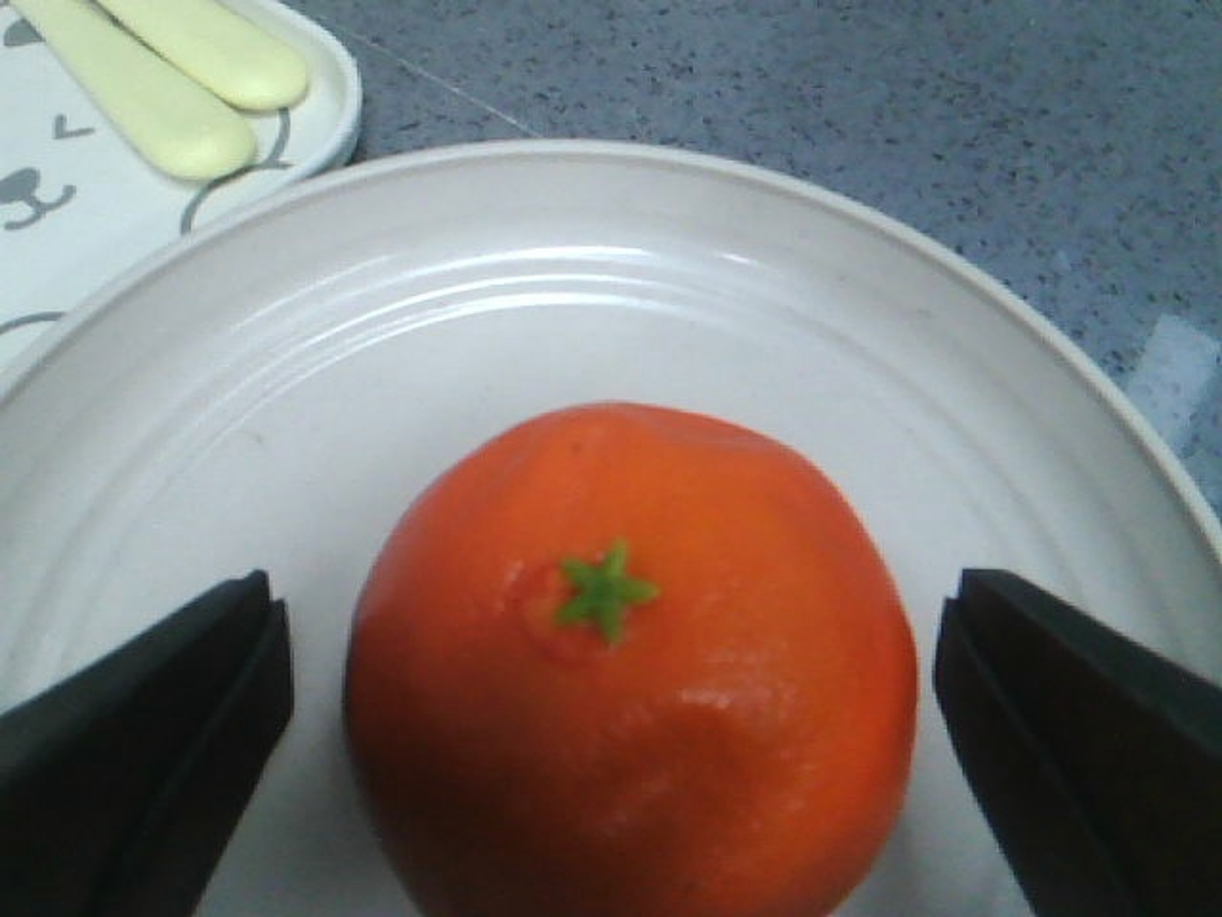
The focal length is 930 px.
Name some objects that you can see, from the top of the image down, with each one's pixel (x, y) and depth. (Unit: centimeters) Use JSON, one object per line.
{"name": "pale yellow utensil", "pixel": [233, 58], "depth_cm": 21.3}
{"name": "pale yellow utensil", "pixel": [176, 123], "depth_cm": 20.3}
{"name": "white bear face plate", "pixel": [79, 207], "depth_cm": 19.6}
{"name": "white round plate", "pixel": [272, 390], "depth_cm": 16.6}
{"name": "red toy tomato", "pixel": [617, 660], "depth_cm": 9.2}

